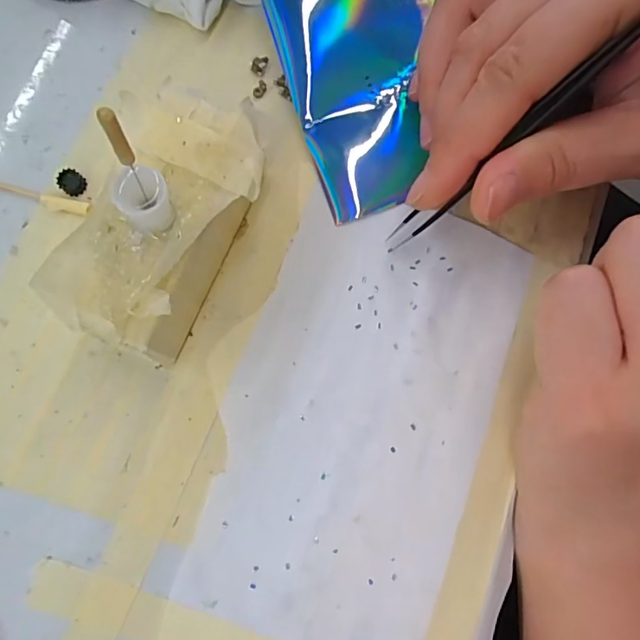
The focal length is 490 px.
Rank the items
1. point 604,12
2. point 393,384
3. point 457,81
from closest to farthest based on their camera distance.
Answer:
point 604,12
point 457,81
point 393,384

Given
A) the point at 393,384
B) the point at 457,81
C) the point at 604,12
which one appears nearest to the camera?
the point at 604,12

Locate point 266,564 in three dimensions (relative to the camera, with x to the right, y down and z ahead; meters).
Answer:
(-0.017, 0.079, 0.159)

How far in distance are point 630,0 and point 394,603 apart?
7.10 inches

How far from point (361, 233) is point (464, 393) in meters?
0.068

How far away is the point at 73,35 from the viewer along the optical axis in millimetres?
193

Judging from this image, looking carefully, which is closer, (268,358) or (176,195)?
(176,195)

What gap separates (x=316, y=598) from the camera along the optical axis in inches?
6.15

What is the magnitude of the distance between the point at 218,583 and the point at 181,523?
0.073ft

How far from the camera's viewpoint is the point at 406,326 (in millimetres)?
175

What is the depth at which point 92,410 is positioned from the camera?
0.545 feet

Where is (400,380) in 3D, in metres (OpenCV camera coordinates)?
(0.028, 0.021, 0.171)

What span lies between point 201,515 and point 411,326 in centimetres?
9.5

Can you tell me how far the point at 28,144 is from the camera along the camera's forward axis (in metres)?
0.184

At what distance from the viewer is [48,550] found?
0.157 meters

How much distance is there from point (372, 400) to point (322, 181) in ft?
0.271

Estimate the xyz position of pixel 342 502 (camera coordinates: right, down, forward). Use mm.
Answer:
(7, 61, 163)

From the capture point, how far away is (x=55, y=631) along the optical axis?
0.503 ft

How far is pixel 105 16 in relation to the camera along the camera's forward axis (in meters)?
0.194

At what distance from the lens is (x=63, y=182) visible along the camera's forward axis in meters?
0.177

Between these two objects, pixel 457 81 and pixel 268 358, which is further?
pixel 268 358

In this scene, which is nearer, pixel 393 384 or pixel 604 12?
pixel 604 12

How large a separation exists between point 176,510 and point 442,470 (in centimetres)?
8.9
